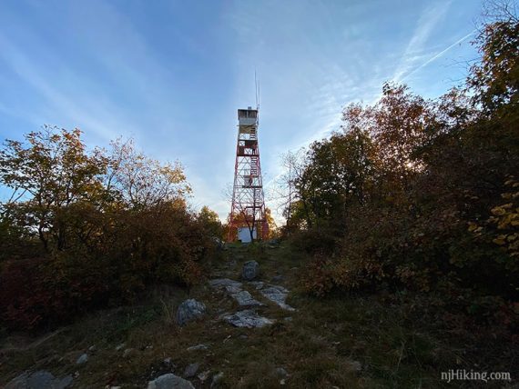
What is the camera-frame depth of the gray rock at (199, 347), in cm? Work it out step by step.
Edges: (186, 348), (208, 346)
True size across the line of sight ≈ 32.3 cm
Apparent size = √((208 − 186)² + (348 − 346)²) = 22 px
Focal length ≈ 280 px
Depth = focal length × true size / apparent size = 280 × 32.3 / 22 = 411.1 cm
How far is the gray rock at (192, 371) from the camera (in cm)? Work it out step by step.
Edges: (183, 376), (199, 364)
True size across the line of sight ≈ 25.1 cm
Apparent size = √((199 − 183)² + (376 − 364)²) = 20 px
Depth = focal length × true size / apparent size = 280 × 25.1 / 20 = 351.4 cm
